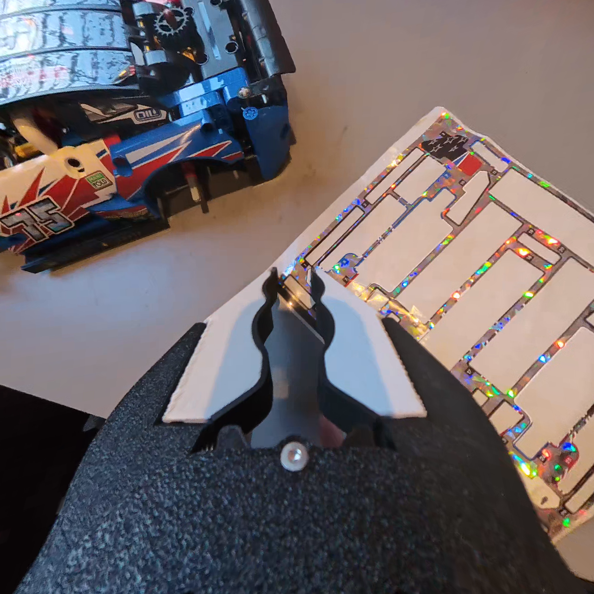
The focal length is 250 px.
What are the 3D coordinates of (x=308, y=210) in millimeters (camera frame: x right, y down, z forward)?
(7, -56, 161)

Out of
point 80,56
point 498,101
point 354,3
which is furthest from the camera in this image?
point 354,3

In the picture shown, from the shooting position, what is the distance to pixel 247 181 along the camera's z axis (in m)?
0.168

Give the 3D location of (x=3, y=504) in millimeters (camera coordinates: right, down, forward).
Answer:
(-254, 180, 216)

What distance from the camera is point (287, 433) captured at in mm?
141

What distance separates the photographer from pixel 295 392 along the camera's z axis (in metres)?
0.144

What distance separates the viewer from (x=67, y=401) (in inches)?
6.21

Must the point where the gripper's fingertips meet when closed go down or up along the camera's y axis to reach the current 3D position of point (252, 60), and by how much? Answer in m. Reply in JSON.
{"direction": "up", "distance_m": 0.115}

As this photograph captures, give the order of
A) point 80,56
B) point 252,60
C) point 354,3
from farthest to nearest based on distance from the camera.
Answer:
point 354,3, point 252,60, point 80,56

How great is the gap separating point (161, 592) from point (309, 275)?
0.436 feet

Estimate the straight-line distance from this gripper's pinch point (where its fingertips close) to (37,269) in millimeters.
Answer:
170

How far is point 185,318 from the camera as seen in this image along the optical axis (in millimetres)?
159

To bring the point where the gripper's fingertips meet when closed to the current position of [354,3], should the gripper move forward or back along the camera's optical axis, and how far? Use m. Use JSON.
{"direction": "forward", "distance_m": 0.028}

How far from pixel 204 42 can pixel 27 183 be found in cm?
11.8

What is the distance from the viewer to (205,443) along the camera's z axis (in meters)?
0.060

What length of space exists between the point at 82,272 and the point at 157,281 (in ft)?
0.183

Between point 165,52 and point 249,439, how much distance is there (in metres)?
0.204

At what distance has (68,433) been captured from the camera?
26.7cm

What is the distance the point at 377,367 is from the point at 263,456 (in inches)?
1.65

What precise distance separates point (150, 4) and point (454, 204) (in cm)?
19.6

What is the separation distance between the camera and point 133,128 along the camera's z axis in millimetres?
124

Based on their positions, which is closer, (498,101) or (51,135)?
(51,135)

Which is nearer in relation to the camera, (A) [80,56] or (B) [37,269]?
(A) [80,56]

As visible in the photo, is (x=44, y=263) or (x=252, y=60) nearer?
(x=252, y=60)

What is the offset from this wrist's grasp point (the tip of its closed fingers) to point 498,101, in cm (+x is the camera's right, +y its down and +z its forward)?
(12.9, -11.0, 0.6)

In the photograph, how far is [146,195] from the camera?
0.484ft

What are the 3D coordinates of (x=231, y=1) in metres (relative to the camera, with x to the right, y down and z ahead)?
(-0.036, -0.161, 0.136)
